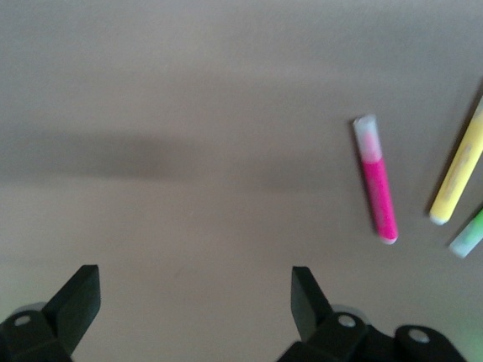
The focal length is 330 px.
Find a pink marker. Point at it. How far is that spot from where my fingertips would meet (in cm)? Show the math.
Where the fingertips would meet: at (195, 286), depth: about 16.4 cm
Pink marker: at (376, 179), depth: about 27.0 cm
Forward = object depth - fingertip depth = 27.0 - 16.4 = 10.6 cm
Right of the fingertips: about 14.4 cm
Down from the fingertips: about -4.9 cm
Straight-line distance = sqrt(forward^2 + right^2 + down^2) = sqrt(10.6^2 + 14.4^2 + (-4.9)^2) = 18.5 cm
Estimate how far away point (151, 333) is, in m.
0.371
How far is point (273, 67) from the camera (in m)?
0.230
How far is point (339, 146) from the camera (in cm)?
26.3
